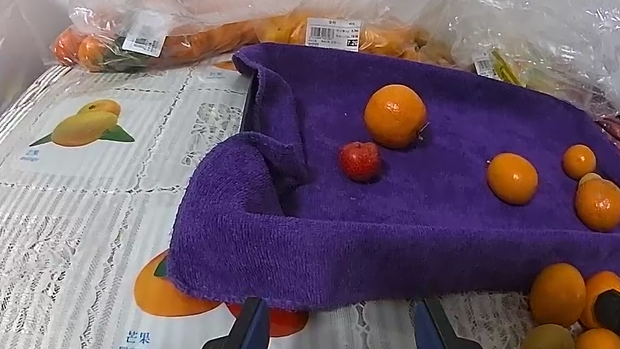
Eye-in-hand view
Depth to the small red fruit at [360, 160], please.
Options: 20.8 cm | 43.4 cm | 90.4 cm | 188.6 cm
20.8 cm
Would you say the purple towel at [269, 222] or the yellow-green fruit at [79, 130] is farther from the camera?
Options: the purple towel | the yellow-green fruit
the yellow-green fruit
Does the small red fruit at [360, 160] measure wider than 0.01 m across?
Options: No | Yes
Yes
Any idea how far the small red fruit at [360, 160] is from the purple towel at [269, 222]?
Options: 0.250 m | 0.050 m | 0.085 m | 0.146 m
0.085 m
